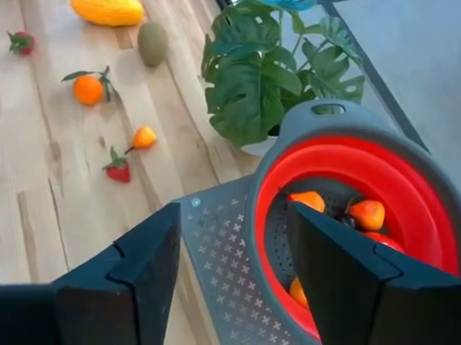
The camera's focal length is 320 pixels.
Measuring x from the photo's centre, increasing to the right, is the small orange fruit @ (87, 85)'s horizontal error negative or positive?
negative
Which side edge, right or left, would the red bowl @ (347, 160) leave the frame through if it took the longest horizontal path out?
left
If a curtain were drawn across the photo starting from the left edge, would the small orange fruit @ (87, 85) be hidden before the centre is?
yes
